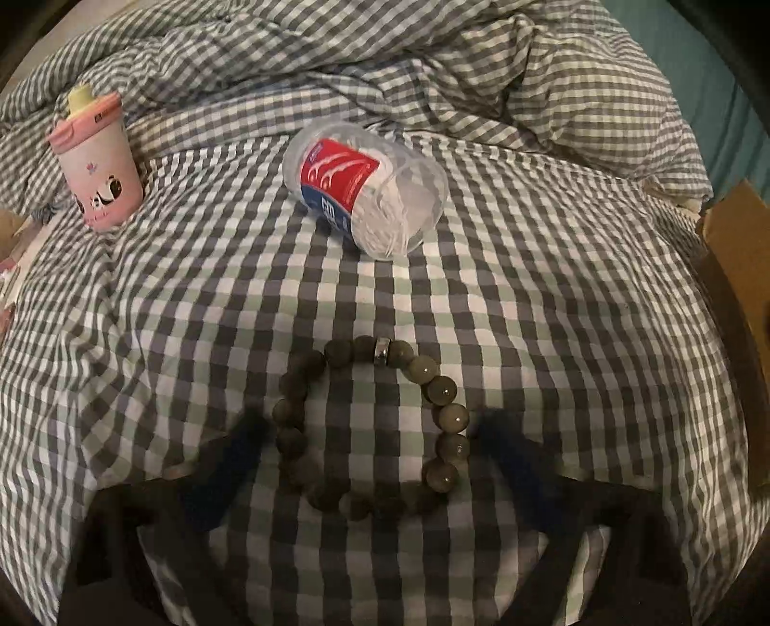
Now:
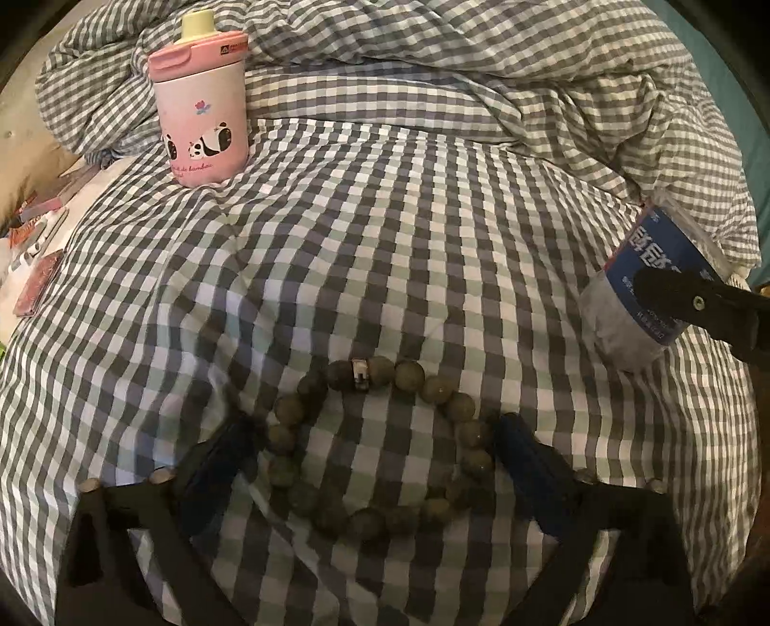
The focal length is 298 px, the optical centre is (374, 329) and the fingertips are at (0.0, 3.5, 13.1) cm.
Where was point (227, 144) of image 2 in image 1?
[118, 192]
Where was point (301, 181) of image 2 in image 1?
[178, 211]
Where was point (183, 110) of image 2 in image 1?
[80, 174]
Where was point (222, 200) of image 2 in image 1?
[114, 242]
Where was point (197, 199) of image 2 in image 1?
[93, 245]
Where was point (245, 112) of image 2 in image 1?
[132, 160]
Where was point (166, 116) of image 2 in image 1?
[70, 181]
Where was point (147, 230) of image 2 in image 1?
[64, 277]
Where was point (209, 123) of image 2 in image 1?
[100, 179]
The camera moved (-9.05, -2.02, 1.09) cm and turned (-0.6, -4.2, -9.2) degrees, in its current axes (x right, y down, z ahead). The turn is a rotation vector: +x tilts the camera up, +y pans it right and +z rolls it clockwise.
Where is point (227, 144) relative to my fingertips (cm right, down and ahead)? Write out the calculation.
Match in image 1: (118, 192)
Lens distortion: too large to triangulate
Depth ≈ 19.2 cm
Right of the camera ≈ -12.4 cm
Down from the camera ≈ -15.6 cm
Offset = (right, down, depth) − fingertips = (-12.4, -15.6, 19.2) − (0.0, 3.5, 13.1) = (-12.4, -19.1, 6.1) cm
Is that point where the fingertips would close? no
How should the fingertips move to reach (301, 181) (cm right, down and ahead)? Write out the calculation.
Match in image 1: (178, 211)
Lens distortion: too large to triangulate
Depth ≈ 19.1 cm
Right of the camera ≈ -5.3 cm
Down from the camera ≈ -10.7 cm
Offset = (right, down, depth) − fingertips = (-5.3, -10.7, 19.1) − (0.0, 3.5, 13.1) = (-5.3, -14.2, 6.0) cm
Is that point where the fingertips would close? no
